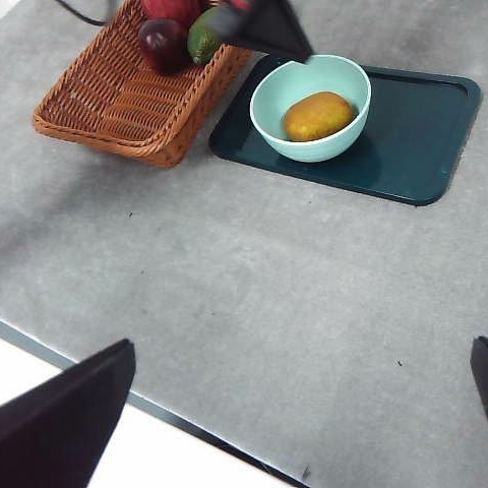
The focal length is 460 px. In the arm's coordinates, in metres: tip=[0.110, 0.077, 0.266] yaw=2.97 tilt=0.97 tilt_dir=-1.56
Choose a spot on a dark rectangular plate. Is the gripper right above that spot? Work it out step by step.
Dark rectangular plate: pixel (402, 160)
Going straight down, the gripper lands at: (392, 471)
Gap right in the image ≈ 0.038 m
Gap up in the image ≈ 0.274 m
Image right, in the arm's axes = (cos(yaw), sin(yaw)) = (cos(2.97), sin(2.97)) = (-0.985, 0.171)
Image up, in the arm's axes = (-sin(yaw), cos(yaw)) = (-0.171, -0.985)
Move = gap right × image right + gap up × image up = 0.038 × (-0.985, 0.171) + 0.274 × (-0.171, -0.985) = (-0.084, -0.263) m
Goal = tip + move = (0.110, 0.077) + (-0.084, -0.263) = (0.026, -0.186) m
Length of the move = √((-0.084)² + (-0.263)²) = 0.276 m
Lined up (within 0.02 m)? 0.276 ≥ 0.02, so no
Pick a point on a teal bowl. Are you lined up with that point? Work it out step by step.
Teal bowl: pixel (293, 80)
Going straight down, the gripper lands at: (392, 471)
Gap right in the image ≈ -0.062 m
Gap up in the image ≈ 0.363 m
Image right, in the arm's axes = (cos(yaw), sin(yaw)) = (cos(2.97), sin(2.97)) = (-0.985, 0.171)
Image up, in the arm's axes = (-sin(yaw), cos(yaw)) = (-0.171, -0.985)
Move = gap right × image right + gap up × image up = -0.062 × (-0.985, 0.171) + 0.363 × (-0.171, -0.985) = (-0.001, -0.368) m
Goal = tip + move = (0.110, 0.077) + (-0.001, -0.368) = (0.109, -0.291) m
Length of the move = √((-0.001)² + (-0.368)²) = 0.368 m
Lined up (within 0.02 m)? 0.368 ≥ 0.02, so no
